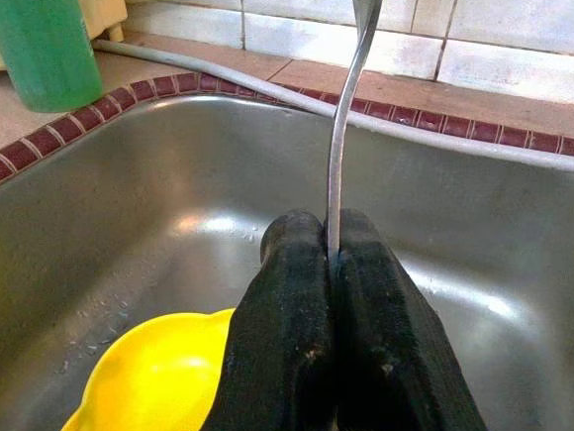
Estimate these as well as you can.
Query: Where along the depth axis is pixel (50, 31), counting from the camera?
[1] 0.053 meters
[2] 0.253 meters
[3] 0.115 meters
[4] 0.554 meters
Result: 2
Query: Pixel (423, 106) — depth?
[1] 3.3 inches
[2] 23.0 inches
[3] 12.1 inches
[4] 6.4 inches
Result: 3
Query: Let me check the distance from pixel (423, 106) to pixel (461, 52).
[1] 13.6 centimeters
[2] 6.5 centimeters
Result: 2
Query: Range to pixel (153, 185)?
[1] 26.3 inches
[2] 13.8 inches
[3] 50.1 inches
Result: 2
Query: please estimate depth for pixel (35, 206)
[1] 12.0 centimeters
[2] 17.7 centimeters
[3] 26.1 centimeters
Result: 3
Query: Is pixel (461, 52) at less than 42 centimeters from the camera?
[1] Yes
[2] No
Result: 1
